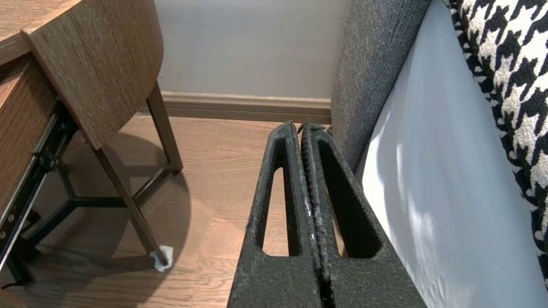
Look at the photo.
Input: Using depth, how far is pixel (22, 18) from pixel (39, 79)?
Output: 43 mm or so.
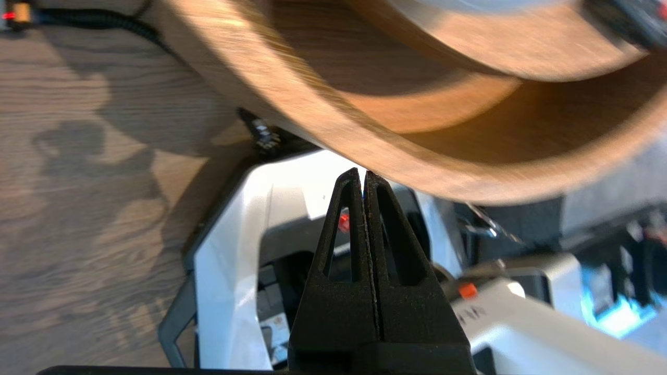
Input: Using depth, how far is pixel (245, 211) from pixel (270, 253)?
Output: 77 mm or so.
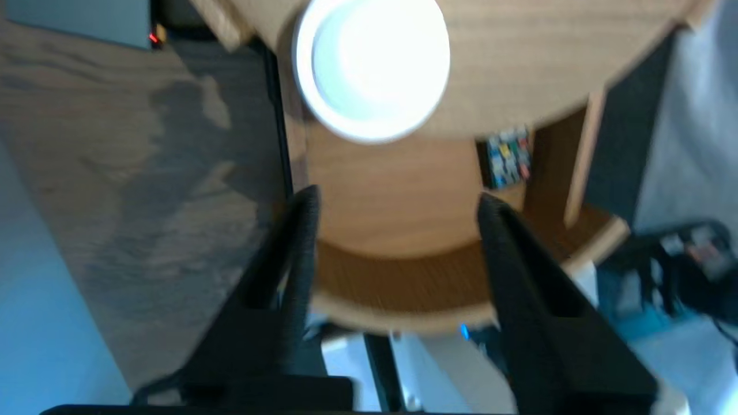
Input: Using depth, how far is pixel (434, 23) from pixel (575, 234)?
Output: 269 mm or so.
